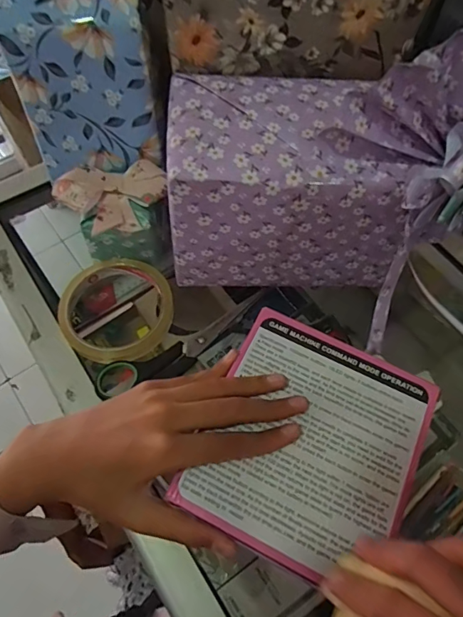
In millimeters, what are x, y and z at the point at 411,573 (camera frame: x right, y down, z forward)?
(75, 110, 185)

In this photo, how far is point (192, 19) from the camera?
0.945 feet

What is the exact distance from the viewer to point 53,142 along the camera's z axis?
1.173 feet

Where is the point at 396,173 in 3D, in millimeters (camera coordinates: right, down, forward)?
(104, -85, 279)

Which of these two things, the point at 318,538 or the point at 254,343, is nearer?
the point at 318,538

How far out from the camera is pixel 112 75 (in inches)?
12.67

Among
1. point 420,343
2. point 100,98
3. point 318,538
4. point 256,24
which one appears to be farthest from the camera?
point 420,343

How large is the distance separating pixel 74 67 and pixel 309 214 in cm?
19.9

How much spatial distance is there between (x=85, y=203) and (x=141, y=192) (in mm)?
44

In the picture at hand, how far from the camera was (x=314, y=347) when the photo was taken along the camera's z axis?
30.2 centimetres

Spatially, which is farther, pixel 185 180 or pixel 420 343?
pixel 420 343

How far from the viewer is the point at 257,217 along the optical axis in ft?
0.976

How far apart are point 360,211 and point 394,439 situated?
149mm

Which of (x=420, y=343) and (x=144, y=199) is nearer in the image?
(x=144, y=199)

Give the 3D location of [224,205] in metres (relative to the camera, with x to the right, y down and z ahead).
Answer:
(-0.005, -0.067, 0.289)

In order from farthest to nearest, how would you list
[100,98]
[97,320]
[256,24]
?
1. [97,320]
2. [100,98]
3. [256,24]

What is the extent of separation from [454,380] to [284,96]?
56.56 inches

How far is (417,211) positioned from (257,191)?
0.321 ft

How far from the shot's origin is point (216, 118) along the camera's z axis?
29.0 centimetres

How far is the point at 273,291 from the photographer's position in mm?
616

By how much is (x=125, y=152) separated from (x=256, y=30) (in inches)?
5.51

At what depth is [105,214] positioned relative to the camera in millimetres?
334

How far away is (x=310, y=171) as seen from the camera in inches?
10.80
